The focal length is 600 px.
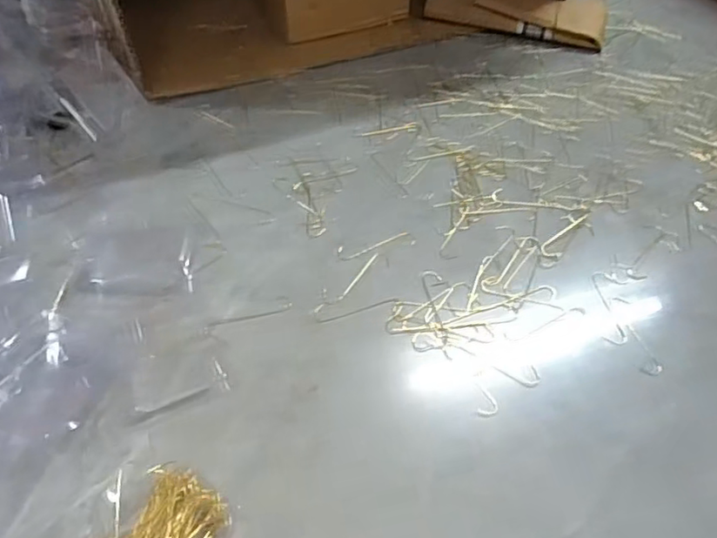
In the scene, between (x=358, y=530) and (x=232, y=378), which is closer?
(x=358, y=530)

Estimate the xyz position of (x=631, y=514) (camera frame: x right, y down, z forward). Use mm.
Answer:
(157, 141, 356)

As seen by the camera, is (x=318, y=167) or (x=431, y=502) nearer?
(x=431, y=502)

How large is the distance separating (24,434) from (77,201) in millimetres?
204

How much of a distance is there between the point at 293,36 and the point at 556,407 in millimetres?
478

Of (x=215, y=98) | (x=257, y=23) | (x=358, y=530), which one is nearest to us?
(x=358, y=530)

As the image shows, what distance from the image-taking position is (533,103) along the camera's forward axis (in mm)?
621

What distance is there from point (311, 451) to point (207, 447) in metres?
0.06

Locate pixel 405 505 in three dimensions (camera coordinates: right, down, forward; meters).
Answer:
(0.027, 0.136, 0.350)

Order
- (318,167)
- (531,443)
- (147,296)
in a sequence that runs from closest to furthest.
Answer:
(531,443) → (147,296) → (318,167)

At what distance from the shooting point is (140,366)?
396mm

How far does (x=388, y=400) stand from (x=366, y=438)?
2.9 centimetres

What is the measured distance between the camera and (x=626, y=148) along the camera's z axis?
575 mm

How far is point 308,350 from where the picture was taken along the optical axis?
1.353 feet

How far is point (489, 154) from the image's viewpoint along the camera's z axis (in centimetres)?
55.8

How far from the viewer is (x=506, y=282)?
457mm

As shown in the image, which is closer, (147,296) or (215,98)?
(147,296)

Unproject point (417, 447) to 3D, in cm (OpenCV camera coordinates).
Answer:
(3.6, 10.9, 37.1)

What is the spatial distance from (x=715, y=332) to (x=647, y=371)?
6.8cm

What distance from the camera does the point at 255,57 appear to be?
2.117 ft

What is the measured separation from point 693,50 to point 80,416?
28.85 inches

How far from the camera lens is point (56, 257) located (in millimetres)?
453

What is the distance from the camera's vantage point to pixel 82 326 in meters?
0.41
